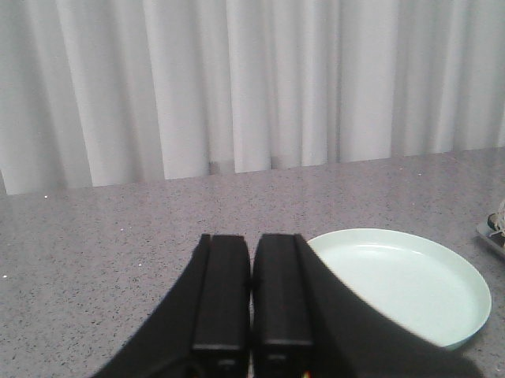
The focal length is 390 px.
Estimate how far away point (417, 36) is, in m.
0.709
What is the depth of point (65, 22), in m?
0.625
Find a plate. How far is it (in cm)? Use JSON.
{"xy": [420, 283], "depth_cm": 39.2}
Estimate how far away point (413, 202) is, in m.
0.571
